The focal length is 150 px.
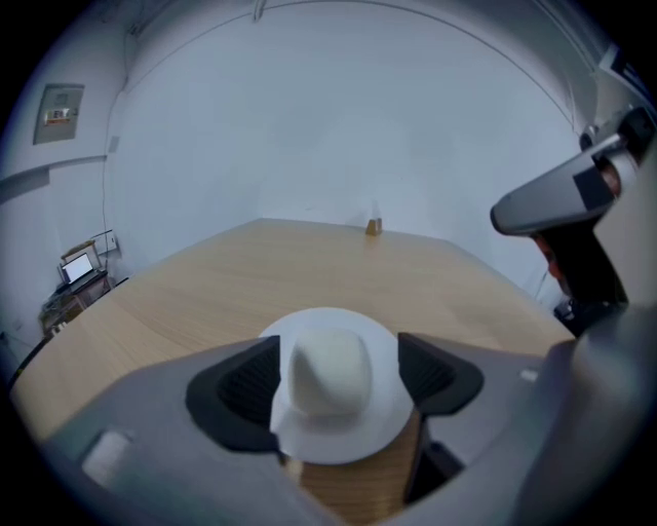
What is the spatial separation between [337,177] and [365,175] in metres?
0.121

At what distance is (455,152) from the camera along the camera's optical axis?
0.502 meters

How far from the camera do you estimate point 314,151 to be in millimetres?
561

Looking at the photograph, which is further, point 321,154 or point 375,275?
point 321,154

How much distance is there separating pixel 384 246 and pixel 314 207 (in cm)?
36.1

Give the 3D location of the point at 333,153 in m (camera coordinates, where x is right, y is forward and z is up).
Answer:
(0.004, 0.562, 0.446)

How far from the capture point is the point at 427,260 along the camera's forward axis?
41.8cm

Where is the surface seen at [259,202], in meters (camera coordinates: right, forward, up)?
(-0.344, 0.666, 0.278)

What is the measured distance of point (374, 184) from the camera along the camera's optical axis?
60.8cm

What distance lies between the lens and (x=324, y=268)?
1.074 ft

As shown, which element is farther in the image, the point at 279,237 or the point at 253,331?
the point at 279,237

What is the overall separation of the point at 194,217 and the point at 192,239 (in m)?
0.154

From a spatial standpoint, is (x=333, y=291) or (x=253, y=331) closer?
(x=253, y=331)

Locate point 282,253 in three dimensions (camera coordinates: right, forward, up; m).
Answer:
(-0.121, 0.371, 0.021)

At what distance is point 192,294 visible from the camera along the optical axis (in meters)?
0.203

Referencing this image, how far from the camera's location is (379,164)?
0.570 m

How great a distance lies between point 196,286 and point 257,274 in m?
0.114

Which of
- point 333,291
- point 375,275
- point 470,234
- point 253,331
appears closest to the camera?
point 253,331

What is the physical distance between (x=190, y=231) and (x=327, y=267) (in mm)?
960

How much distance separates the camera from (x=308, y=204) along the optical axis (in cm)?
66.3

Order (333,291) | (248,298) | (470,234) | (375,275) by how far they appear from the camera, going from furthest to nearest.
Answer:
(470,234) → (375,275) → (333,291) → (248,298)

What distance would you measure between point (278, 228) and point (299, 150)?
0.350m

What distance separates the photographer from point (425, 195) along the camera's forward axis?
60.7cm
